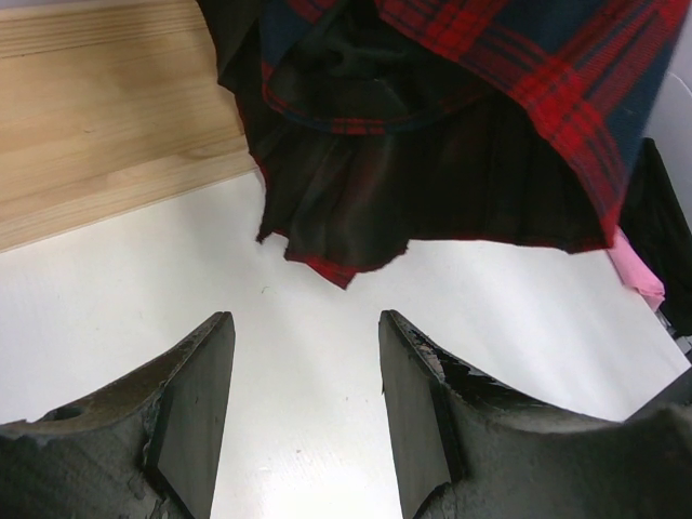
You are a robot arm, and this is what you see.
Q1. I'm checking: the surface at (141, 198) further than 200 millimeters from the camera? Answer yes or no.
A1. Yes

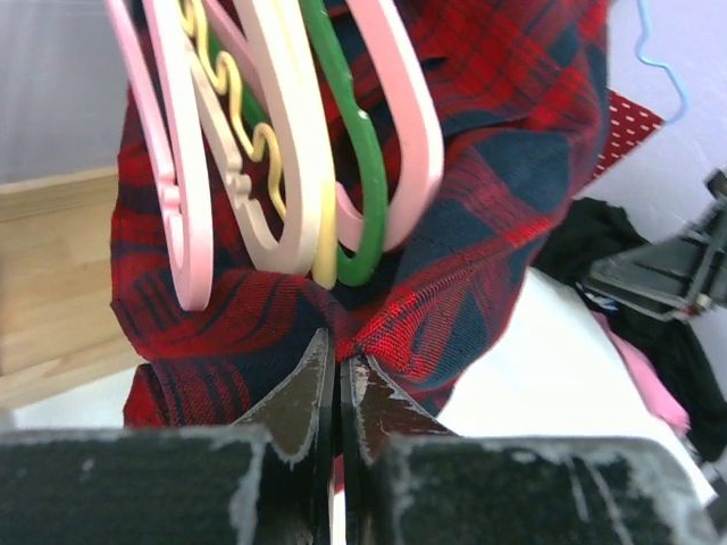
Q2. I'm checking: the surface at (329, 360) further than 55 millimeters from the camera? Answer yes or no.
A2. Yes

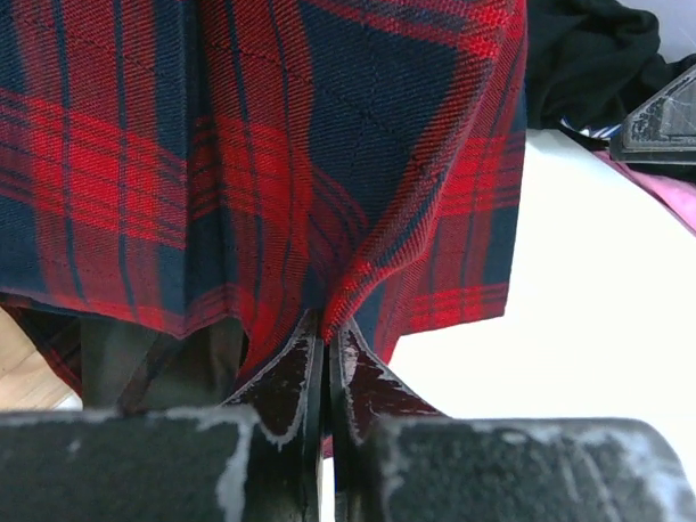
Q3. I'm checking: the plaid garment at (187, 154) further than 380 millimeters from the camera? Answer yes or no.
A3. No

